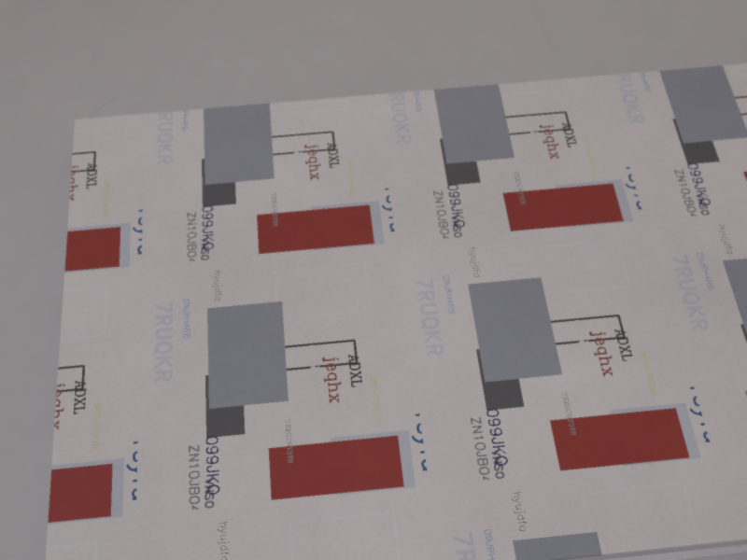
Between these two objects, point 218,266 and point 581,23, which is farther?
point 581,23

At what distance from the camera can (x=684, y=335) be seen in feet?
0.699

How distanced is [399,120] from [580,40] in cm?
6.4

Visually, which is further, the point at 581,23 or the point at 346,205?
the point at 581,23

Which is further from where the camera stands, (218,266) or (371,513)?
(218,266)

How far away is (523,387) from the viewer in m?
0.207

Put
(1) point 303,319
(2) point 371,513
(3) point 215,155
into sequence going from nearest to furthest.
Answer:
(2) point 371,513 → (1) point 303,319 → (3) point 215,155

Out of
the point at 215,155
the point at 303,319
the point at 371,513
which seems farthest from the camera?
the point at 215,155

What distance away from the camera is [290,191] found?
0.233 metres

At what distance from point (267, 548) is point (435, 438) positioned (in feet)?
0.130

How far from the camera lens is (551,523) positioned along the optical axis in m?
0.192

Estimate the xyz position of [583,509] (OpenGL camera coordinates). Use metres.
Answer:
(0.041, -0.044, -0.194)

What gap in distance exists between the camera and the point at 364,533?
0.192 m

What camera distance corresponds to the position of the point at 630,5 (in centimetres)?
27.9

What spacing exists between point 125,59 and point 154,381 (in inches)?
4.10

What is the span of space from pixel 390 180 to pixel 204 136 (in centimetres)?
4.7

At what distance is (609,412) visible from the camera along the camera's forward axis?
0.204 metres

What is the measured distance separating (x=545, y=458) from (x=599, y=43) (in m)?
0.127

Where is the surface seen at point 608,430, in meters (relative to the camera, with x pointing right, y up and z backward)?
(0.048, -0.031, -0.202)

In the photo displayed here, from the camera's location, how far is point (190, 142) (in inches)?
9.49

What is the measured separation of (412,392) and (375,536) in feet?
0.102

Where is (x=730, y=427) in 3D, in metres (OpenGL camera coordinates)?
(0.072, -0.030, -0.202)

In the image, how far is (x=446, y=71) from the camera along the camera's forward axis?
10.52 inches
